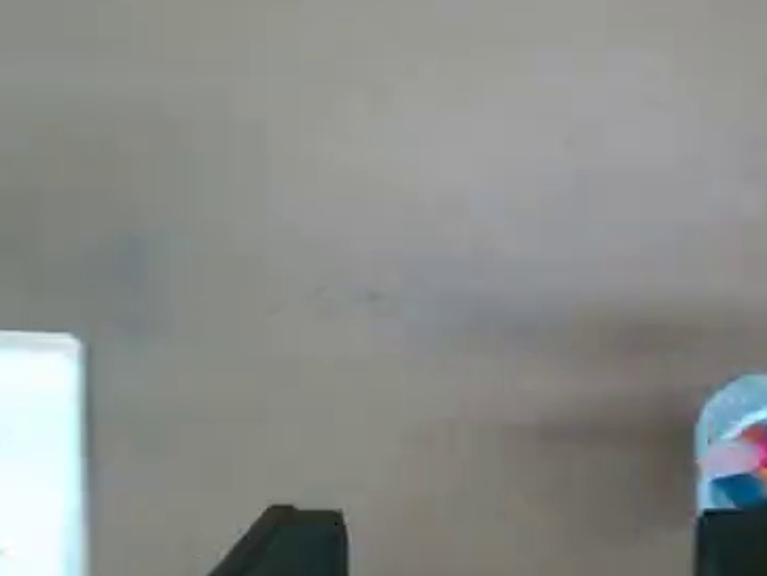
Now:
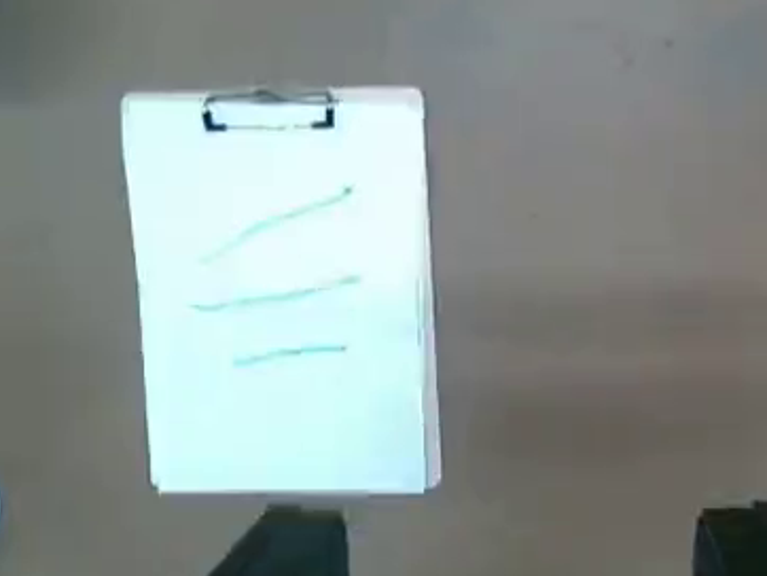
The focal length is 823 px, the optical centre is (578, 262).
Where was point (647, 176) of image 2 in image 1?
[337, 452]
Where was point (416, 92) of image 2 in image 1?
[75, 342]
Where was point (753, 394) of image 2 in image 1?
out of view
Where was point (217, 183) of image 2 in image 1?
out of view
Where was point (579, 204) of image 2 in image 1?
[256, 480]
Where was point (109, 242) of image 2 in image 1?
out of view
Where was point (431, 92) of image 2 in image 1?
[90, 337]
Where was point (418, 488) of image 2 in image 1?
out of view
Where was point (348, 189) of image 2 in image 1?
out of view
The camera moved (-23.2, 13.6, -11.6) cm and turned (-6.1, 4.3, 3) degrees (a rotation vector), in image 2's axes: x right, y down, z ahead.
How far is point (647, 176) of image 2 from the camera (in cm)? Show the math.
Match in image 1: (337, 452)
Lens distortion: small
Without the rotation = (337, 452) rotated by (6.1, -4.3, -3) degrees = (282, 379)
Parallax in x = 282 - 647 = -365 px
Pixels from centre = 282 - 578 = -296 px
Depth = (focal length * move right - pixels from centre * move ahead) / parallax = (823 * (-23.2) - (-296) * (-11.6)) / (-365) = (-19093.6 - 3433.6) / (-365) = -22527.2 / (-365) = 61.7 cm
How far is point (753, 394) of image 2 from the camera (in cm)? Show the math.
Match in image 1: out of view, so can't triangulate
Estimated depth: about 64.3 cm
